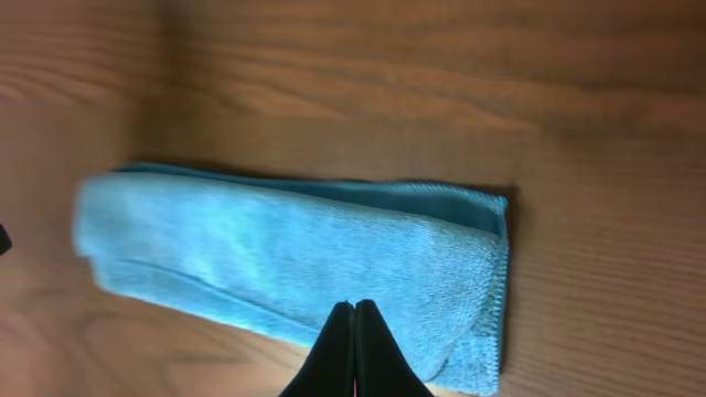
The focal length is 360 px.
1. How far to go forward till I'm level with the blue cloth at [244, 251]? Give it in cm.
About 13.6 cm.
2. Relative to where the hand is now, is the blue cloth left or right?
Left.
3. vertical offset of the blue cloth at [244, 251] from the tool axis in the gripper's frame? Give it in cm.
6.6 cm down.
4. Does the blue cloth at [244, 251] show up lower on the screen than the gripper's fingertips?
No.
